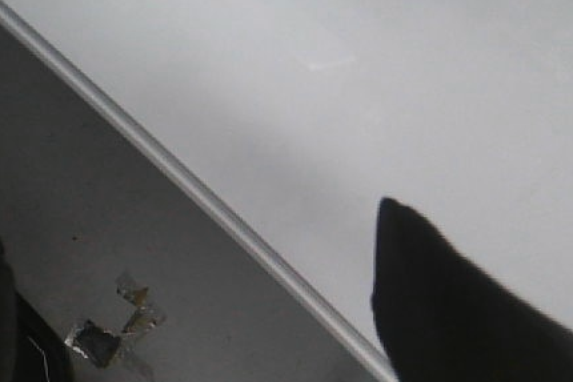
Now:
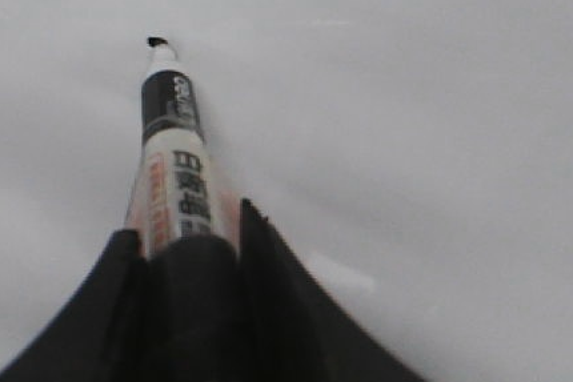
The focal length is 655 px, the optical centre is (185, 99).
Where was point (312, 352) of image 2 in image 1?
on the gripper
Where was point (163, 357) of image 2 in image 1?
on the gripper
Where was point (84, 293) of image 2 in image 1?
on the gripper
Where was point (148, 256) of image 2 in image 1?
on the gripper
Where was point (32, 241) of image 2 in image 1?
out of view
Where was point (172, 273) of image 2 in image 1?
on the gripper
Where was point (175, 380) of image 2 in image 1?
on the gripper
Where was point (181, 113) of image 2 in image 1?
out of view
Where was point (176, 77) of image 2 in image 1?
out of view
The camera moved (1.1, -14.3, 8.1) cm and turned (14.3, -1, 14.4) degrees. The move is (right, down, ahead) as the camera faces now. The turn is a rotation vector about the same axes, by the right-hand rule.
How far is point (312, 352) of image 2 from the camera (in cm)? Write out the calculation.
Match in image 1: it moves with the camera, so can't triangulate
Estimated depth ≈ 7.4 cm
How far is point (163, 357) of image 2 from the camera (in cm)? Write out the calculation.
Match in image 1: it moves with the camera, so can't triangulate
Estimated depth ≈ 7.8 cm
